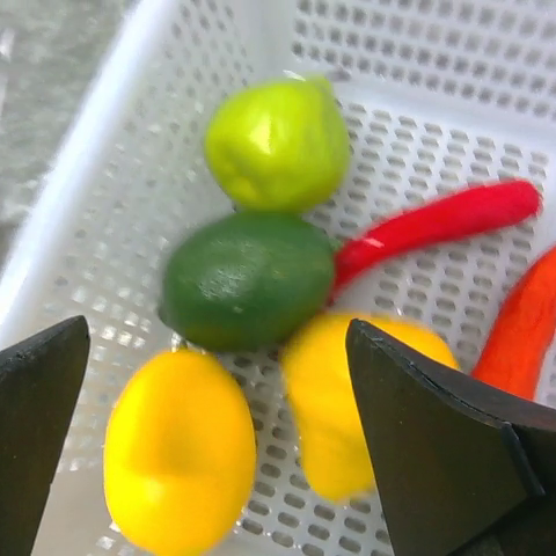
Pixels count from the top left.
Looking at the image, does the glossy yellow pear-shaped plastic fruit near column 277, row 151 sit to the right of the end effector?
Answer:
yes
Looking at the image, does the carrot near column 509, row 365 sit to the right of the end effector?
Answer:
yes
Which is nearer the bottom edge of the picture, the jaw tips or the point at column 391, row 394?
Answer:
the point at column 391, row 394
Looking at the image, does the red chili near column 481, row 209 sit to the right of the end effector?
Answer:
yes
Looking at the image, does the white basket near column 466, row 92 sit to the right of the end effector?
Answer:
yes
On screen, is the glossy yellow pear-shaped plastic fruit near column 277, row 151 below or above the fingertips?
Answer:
above
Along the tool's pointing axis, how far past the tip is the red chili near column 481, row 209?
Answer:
9.9 cm
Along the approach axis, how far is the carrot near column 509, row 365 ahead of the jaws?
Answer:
2.4 cm
